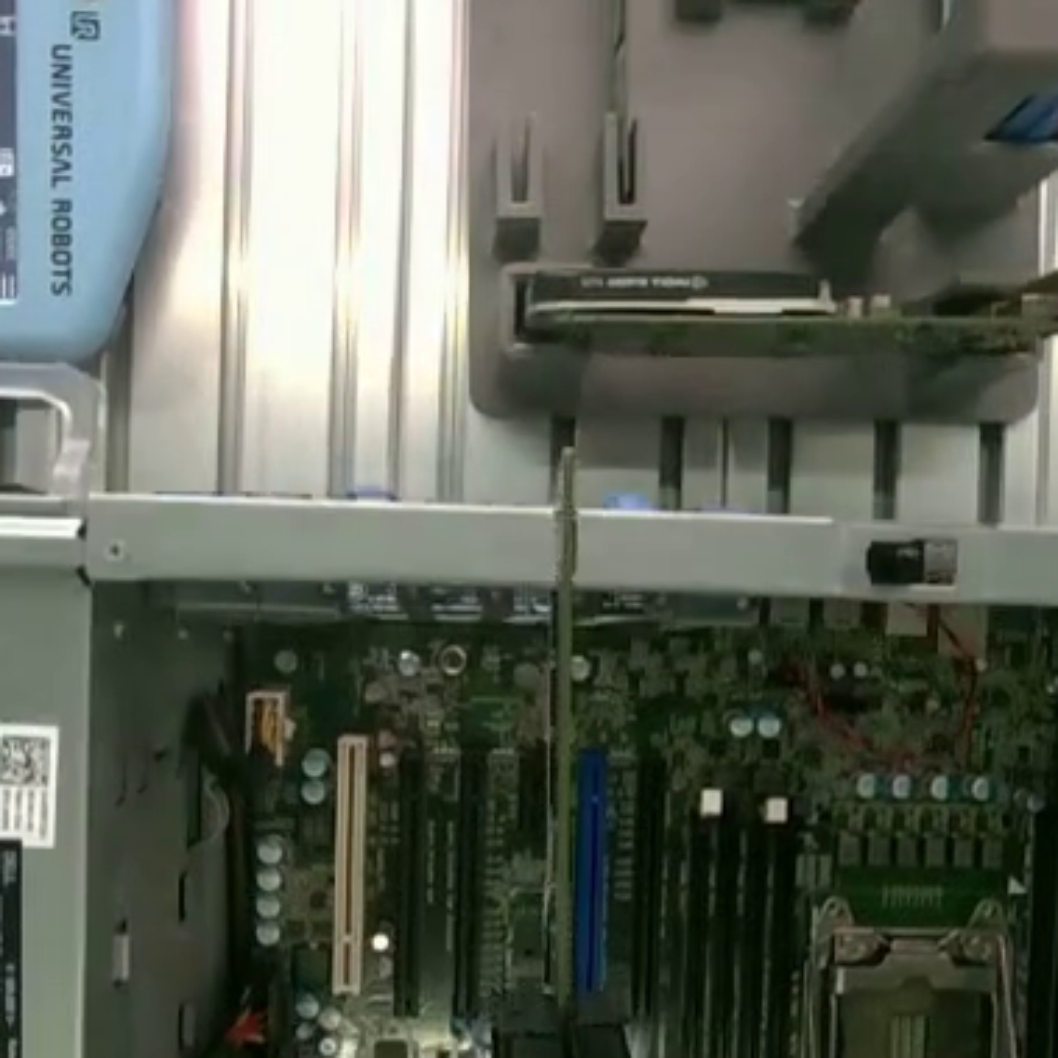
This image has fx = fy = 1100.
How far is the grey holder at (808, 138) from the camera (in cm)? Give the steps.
Physical size ≈ 20.6 cm
Edges: (473, 210), (1037, 210)
Size in pixels = 1037 - 473 = 564 px
Depth = focal length · physical size / size in pixels = 1100 · 20.6 / 564 = 40.2 cm
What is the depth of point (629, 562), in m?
0.229
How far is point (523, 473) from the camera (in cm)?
39.6
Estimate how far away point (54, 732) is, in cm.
22.9
